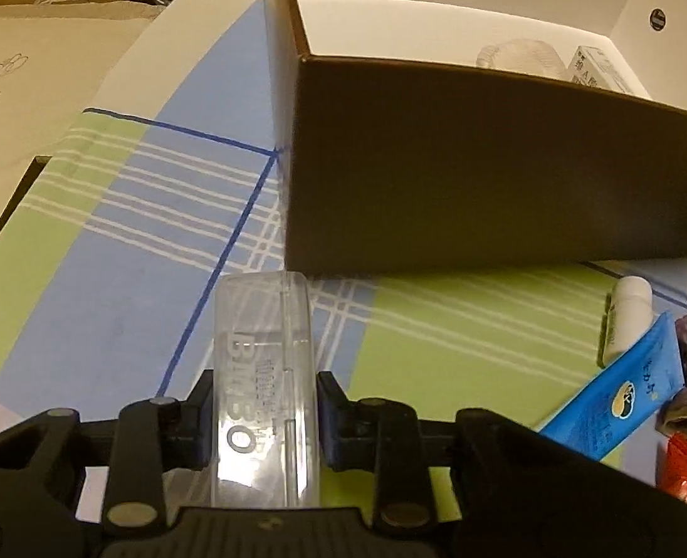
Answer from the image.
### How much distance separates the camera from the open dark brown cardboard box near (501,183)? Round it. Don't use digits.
sixteen centimetres

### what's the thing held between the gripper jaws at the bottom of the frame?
It's a clear, narrow case with raised lettering on it.

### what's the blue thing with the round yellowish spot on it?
a squeeze tube

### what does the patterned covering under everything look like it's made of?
It looks like fabric, probably a printed tablecloth or sheet.

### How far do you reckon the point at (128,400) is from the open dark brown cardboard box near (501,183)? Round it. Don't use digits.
seventeen centimetres

